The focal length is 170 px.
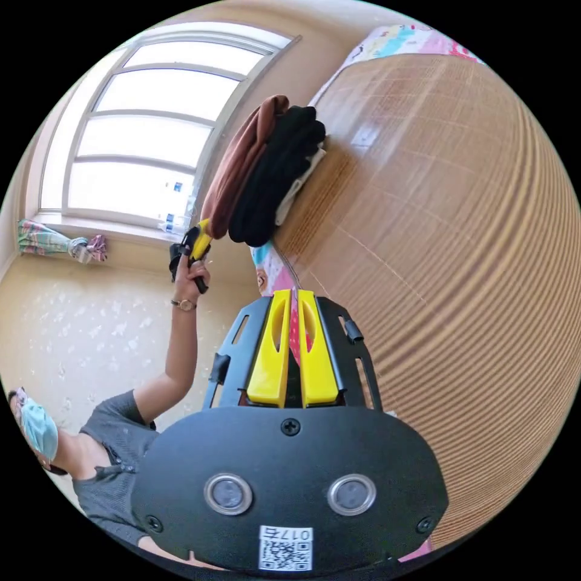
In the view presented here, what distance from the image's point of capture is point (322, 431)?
0.140ft

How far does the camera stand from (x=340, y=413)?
47mm
